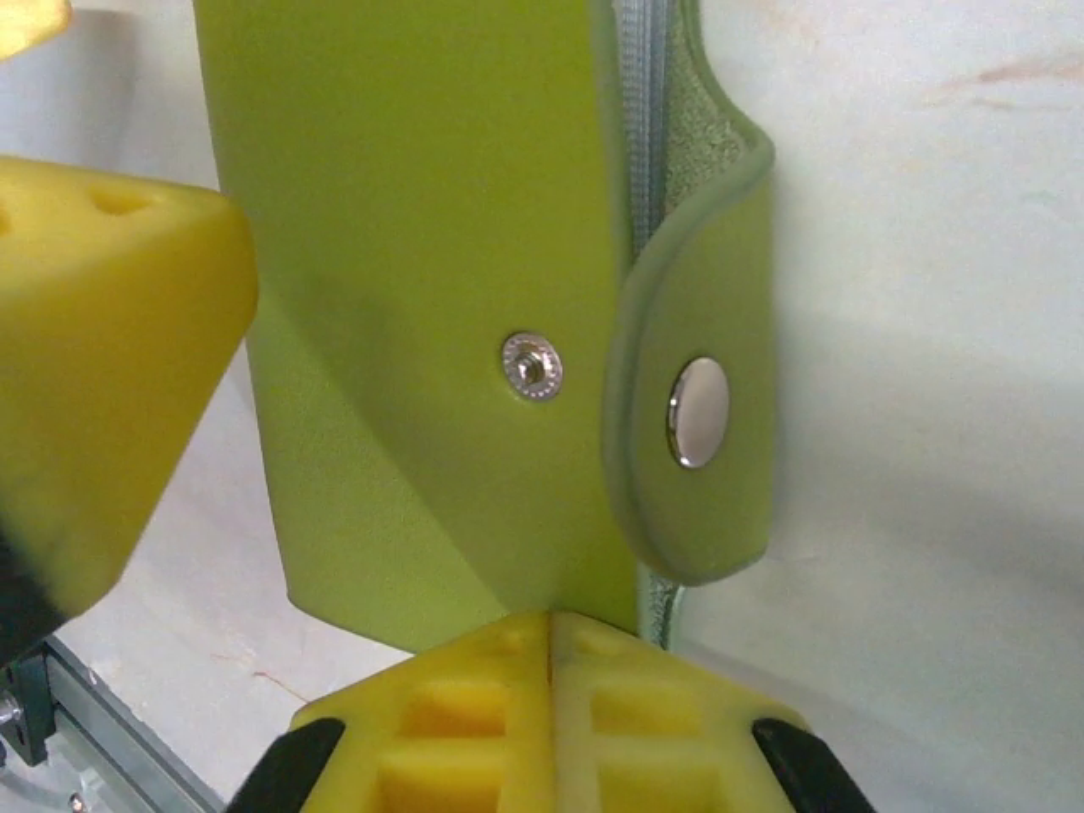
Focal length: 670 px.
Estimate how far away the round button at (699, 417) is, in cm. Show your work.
Physical size: about 1.1 cm
Opposite edges: (699, 358), (699, 468)
Apparent size = 468 - 358 = 110 px
Distance from the camera = focal length * physical size / apparent size = 670 * 1.1 / 110 = 6.7 cm
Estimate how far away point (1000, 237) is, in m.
0.07
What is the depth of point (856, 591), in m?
0.08
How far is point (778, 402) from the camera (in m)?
0.08
